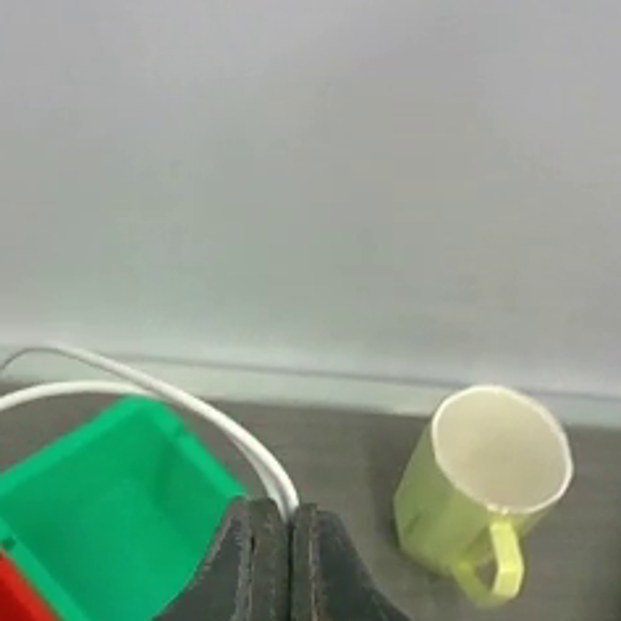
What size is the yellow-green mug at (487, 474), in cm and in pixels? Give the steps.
Real size ≈ 11.5 cm
Edges: (442, 573), (524, 397)
Size in pixels = √((524 − 442)² + (573 − 397)²) = 194 px
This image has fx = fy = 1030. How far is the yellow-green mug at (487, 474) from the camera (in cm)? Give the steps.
Distance = focal length × real size ÷ size in pixels = 1030 × 11.5 ÷ 194 = 61.1 cm
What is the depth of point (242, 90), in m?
0.521
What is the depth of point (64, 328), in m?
0.673
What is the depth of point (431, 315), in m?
0.683
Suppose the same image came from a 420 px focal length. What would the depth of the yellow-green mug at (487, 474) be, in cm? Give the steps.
Distance = focal length × real size ÷ size in pixels = 420 × 11.5 ÷ 194 = 24.9 cm
